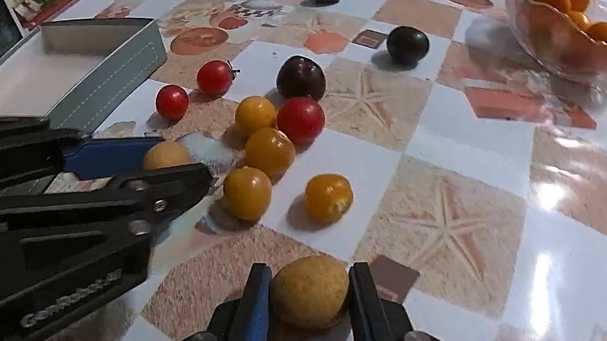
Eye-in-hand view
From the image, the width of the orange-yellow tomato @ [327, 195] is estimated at 2.0 cm.
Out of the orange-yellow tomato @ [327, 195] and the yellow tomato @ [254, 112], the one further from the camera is the yellow tomato.
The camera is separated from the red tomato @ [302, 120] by 16.2 cm.
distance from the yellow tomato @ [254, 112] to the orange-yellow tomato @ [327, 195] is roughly 6.0 cm
